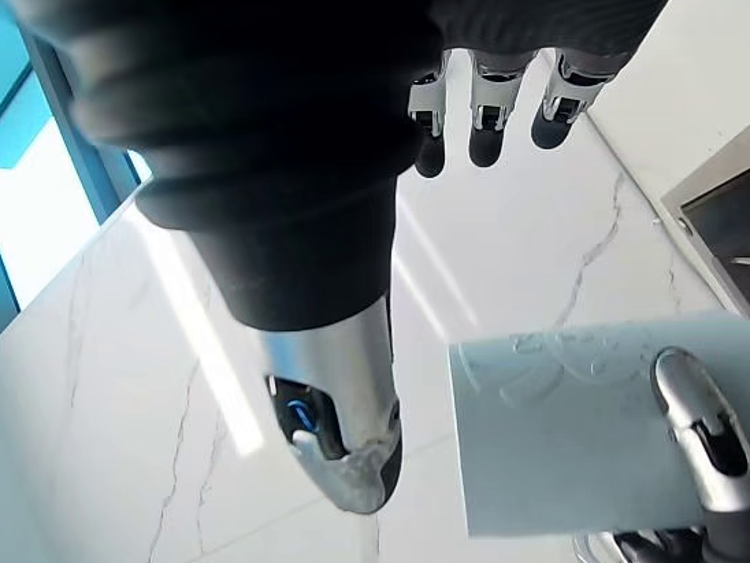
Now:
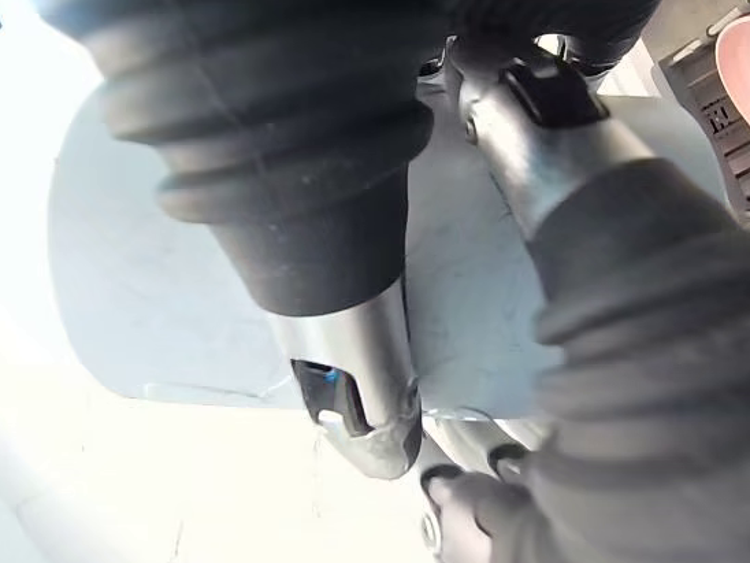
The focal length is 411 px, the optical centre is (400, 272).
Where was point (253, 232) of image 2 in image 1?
moved
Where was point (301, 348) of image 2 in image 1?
moved
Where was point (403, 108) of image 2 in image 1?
on the gripper
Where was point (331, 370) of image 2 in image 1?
moved
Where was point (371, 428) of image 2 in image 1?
moved
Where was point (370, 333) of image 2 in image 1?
moved
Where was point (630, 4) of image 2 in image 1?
on the gripper
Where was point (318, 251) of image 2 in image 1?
moved
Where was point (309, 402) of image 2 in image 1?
on the gripper
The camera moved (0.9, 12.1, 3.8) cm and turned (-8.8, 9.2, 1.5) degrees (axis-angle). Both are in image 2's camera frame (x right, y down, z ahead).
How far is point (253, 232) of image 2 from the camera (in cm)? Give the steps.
In image 1: it moved, so can't triangulate
Estimated depth ≈ 6.1 cm
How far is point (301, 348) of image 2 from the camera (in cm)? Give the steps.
In image 1: it moved, so can't triangulate
Estimated depth ≈ 7.0 cm
